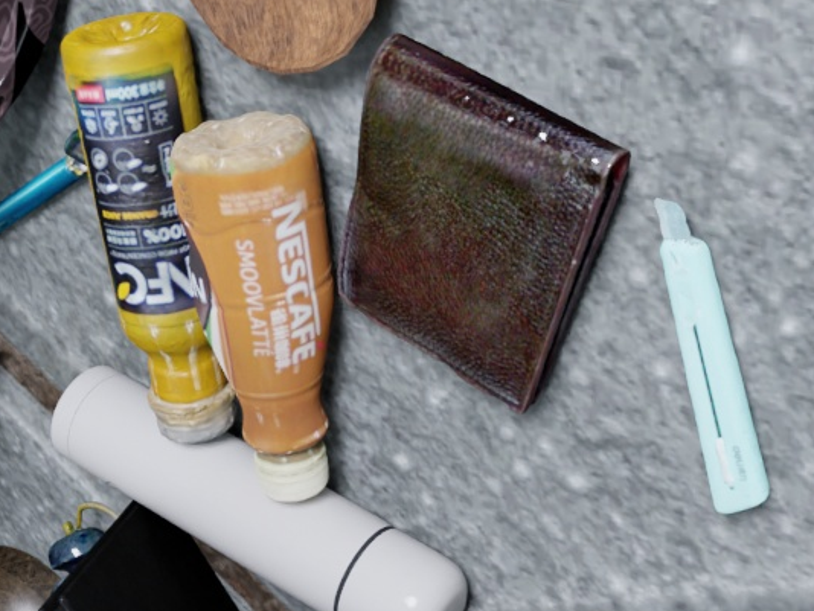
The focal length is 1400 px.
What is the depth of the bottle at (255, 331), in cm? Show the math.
Edges: (235, 118), (301, 503)
True size across the line of sight: about 16.6 cm
Size in the image = sqrt((301 - 235)^2 + (503 - 118)^2) = 391 px
Distance from the camera = focal length * true size / size in the image = 1400 * 16.6 / 391 = 59.4 cm
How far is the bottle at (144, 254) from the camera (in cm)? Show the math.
Edges: (119, 15), (193, 442)
True size across the line of sight: about 19.0 cm
Size in the image = sqrt((193 - 119)^2 + (442 - 15)^2) = 433 px
Distance from the camera = focal length * true size / size in the image = 1400 * 19.0 / 433 = 61.4 cm
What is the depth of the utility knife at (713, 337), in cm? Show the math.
Edges: (673, 203), (745, 511)
True size across the line of sight: about 11.1 cm
Size in the image = sqrt((745 - 673)^2 + (511 - 203)^2) = 316 px
Distance from the camera = focal length * true size / size in the image = 1400 * 11.1 / 316 = 49.2 cm
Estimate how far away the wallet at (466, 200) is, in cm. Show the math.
Edges: (362, 106), (608, 229)
True size across the line of sight: about 10.3 cm
Size in the image = sqrt((608 - 362)^2 + (229 - 106)^2) = 275 px
Distance from the camera = focal length * true size / size in the image = 1400 * 10.3 / 275 = 52.4 cm
